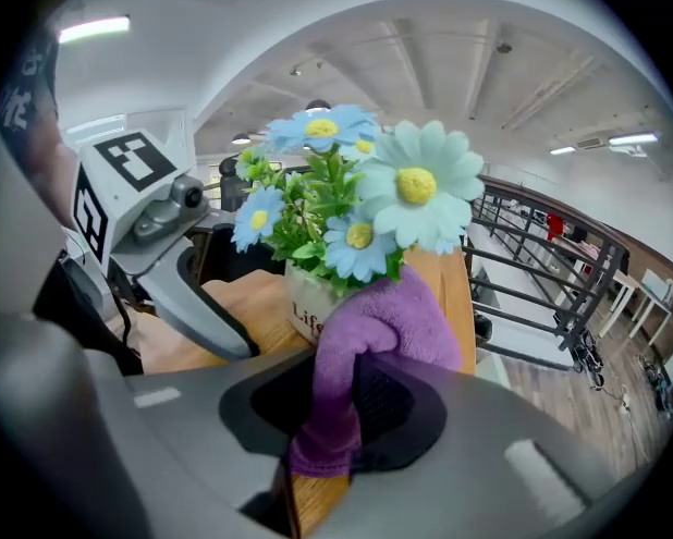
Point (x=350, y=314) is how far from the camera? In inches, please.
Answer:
3.8
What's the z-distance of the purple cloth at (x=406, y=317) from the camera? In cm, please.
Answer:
9.1
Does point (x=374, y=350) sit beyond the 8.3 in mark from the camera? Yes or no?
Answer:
No
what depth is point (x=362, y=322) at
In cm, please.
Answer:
9.2
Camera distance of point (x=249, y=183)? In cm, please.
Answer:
111.6
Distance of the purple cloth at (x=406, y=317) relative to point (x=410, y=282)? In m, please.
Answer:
0.023
